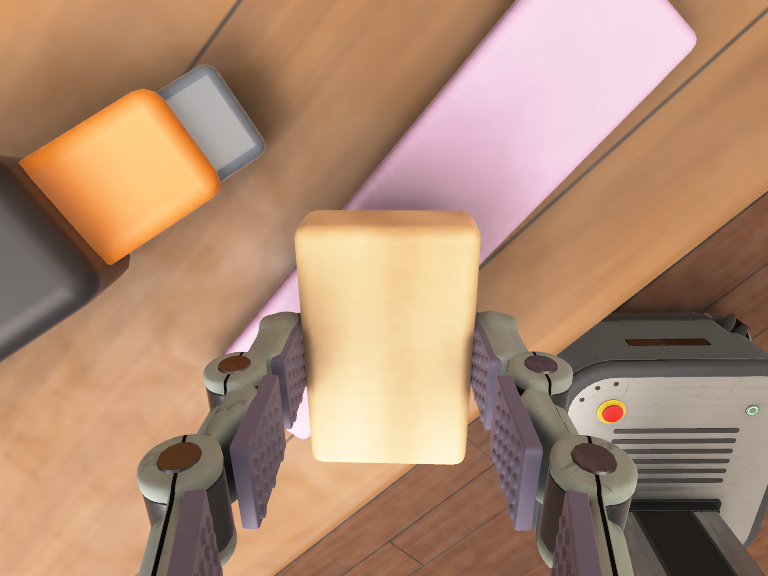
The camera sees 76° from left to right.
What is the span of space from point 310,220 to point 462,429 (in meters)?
0.078

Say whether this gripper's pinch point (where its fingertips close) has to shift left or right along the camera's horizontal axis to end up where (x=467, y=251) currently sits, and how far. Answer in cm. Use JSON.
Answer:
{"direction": "right", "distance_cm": 2.1}

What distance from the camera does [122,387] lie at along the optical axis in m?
0.211

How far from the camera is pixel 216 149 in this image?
14.6 centimetres

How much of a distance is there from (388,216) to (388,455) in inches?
2.97

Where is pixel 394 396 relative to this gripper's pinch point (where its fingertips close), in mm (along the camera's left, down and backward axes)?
(-2, 8, -10)

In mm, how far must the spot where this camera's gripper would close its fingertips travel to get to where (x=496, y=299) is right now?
72

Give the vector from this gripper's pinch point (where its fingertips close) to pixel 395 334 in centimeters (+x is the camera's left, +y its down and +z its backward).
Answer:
(-0.2, -1.1, -0.1)

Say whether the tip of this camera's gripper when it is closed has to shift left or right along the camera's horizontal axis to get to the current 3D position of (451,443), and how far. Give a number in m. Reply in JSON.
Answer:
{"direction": "right", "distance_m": 0.020}

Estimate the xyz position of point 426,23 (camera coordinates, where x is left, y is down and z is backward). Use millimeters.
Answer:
(-13, -83, -156)

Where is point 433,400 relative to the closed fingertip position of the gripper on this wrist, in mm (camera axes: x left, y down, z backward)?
(-14, 9, -10)

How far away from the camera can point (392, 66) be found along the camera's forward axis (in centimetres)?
16.1

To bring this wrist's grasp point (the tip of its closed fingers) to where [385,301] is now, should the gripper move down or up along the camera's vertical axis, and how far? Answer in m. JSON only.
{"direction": "up", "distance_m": 0.020}

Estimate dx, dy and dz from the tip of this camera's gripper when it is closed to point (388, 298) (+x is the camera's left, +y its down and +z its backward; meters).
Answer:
(0.000, -0.021, 0.003)

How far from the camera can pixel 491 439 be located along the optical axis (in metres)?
0.123

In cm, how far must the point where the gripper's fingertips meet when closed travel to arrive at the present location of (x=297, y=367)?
2.6

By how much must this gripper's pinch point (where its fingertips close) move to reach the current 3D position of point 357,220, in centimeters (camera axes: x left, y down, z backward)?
(0.8, -4.2, 0.4)

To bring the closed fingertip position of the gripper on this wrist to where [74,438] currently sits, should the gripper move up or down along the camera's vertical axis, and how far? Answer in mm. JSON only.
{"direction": "down", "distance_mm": 44}

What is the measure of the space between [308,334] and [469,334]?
4.6cm

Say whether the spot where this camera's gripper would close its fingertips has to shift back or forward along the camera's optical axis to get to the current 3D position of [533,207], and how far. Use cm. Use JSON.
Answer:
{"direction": "forward", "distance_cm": 2.9}
